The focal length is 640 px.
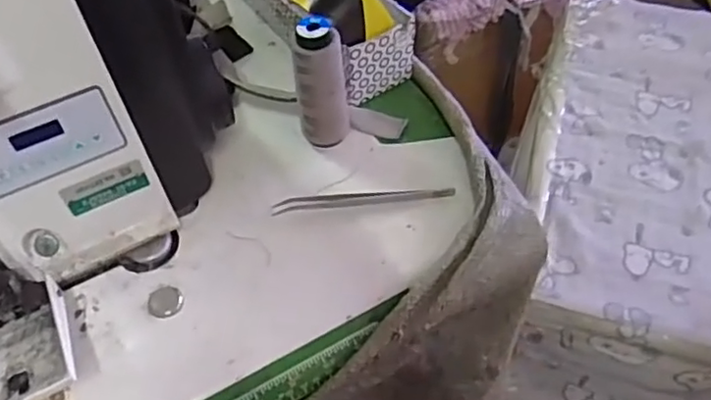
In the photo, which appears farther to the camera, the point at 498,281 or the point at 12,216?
the point at 498,281

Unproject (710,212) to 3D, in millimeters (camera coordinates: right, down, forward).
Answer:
(474, 16, 854)

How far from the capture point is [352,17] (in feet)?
1.74

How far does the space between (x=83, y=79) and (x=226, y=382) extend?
211mm

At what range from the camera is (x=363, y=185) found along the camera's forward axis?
20.49 inches

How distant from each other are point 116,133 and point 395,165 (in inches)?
8.64

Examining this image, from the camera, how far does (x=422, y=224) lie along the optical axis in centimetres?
49.2

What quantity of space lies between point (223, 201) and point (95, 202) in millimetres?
101

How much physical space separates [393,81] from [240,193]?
17.2 centimetres

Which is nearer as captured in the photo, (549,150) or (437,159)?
(437,159)

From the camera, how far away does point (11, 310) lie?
43.8cm

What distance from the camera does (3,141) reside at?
1.244 ft

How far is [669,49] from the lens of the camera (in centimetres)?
103.4

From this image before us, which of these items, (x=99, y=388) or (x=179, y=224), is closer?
(x=99, y=388)

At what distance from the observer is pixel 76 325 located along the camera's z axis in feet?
1.48

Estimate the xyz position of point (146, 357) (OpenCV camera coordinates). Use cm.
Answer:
(-14.3, 10.8, 43.9)

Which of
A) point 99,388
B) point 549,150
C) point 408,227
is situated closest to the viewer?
point 99,388

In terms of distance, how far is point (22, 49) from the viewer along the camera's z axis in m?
0.35

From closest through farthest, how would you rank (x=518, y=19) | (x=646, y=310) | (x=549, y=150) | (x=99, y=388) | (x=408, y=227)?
(x=99, y=388)
(x=408, y=227)
(x=646, y=310)
(x=549, y=150)
(x=518, y=19)

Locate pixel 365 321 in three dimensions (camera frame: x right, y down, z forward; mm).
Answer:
(7, 85, 451)

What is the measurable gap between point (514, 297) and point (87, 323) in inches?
13.13

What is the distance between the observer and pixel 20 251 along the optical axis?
446 millimetres

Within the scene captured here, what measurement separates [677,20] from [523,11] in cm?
30.3
